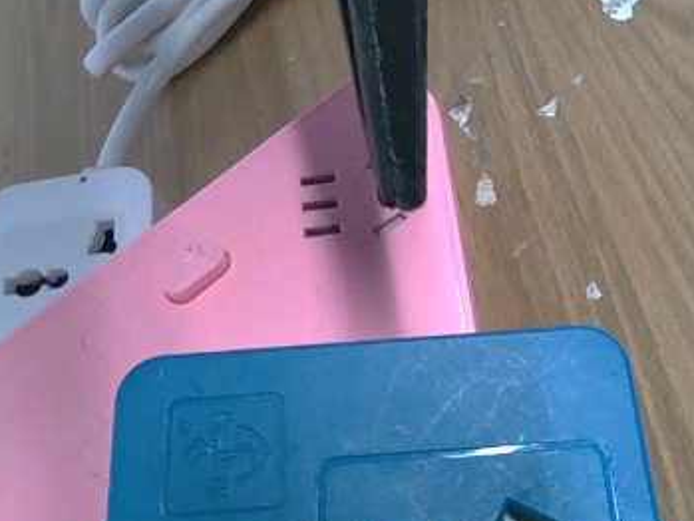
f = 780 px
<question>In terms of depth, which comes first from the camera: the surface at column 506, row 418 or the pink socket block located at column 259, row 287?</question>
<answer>the surface at column 506, row 418</answer>
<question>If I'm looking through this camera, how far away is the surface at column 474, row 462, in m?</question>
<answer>0.081 m</answer>
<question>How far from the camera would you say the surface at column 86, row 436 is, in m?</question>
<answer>0.148 m</answer>
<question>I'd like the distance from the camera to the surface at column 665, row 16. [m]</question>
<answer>0.186 m</answer>
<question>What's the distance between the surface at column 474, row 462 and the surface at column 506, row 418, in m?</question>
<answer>0.006 m</answer>
